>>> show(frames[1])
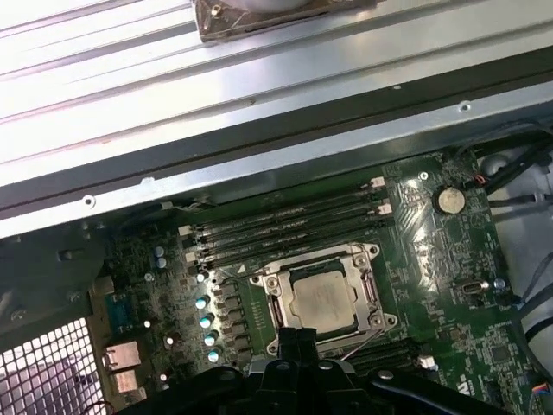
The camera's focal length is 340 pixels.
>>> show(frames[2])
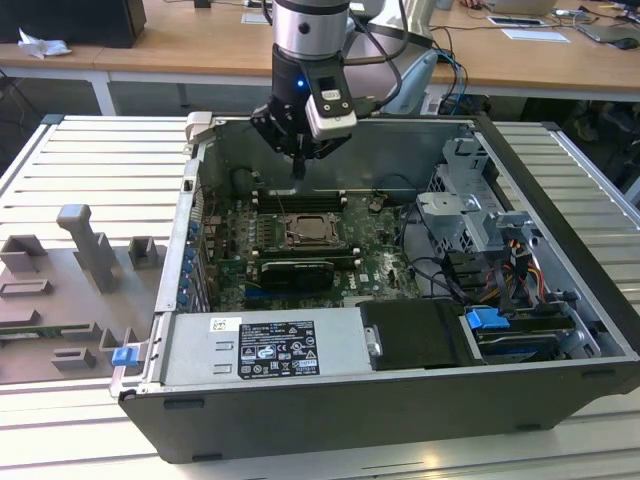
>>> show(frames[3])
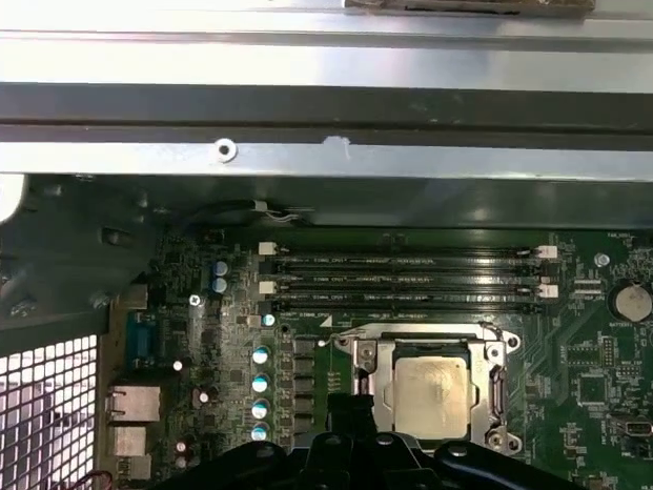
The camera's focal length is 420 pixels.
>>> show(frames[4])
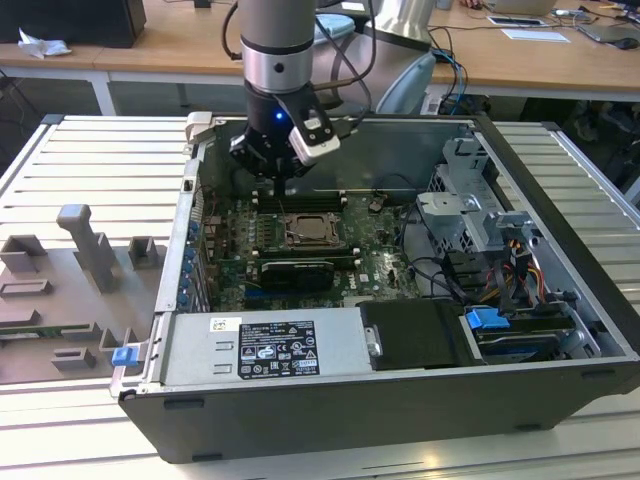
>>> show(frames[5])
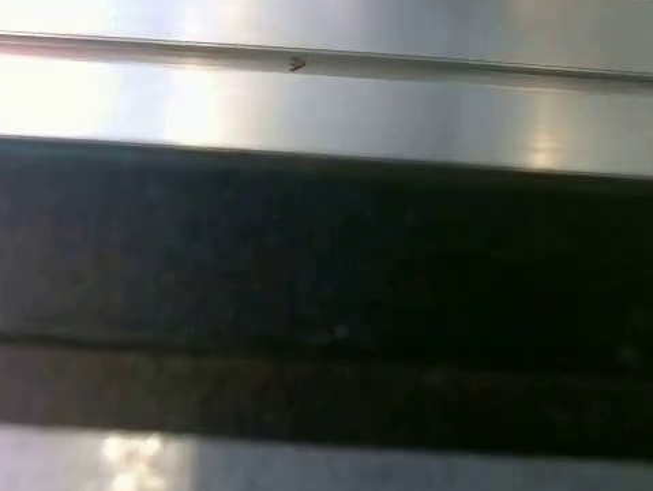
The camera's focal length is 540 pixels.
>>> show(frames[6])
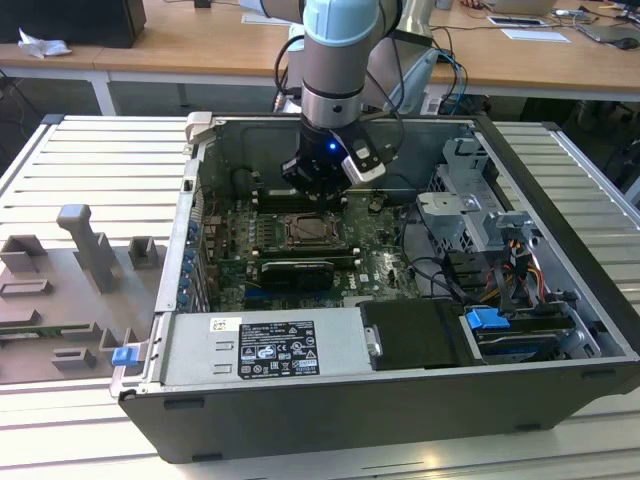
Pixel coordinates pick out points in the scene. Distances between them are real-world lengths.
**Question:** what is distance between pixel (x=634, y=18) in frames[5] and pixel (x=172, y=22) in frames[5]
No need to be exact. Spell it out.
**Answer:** Seven inches

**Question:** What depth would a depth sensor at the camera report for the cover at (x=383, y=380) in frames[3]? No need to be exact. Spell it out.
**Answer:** Nine inches

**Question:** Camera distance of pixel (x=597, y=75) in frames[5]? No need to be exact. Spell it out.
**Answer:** Eight inches

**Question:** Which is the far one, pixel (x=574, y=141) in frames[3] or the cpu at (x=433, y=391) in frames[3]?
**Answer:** The cpu at (x=433, y=391) in frames[3]

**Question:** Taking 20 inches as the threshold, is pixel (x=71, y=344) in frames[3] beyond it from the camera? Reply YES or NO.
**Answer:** NO

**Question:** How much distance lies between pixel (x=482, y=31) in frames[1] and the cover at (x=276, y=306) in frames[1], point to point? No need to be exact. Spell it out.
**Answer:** Eleven inches

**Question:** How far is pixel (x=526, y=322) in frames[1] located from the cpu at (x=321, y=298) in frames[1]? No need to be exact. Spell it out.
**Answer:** Seven inches

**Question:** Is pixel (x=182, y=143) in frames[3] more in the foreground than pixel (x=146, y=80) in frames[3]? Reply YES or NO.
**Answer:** YES

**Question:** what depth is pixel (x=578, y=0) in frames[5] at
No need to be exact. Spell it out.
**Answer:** Eight inches

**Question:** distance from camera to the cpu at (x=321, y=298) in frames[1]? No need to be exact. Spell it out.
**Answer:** Ten inches

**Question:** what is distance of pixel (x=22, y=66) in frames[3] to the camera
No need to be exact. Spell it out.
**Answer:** Ten inches

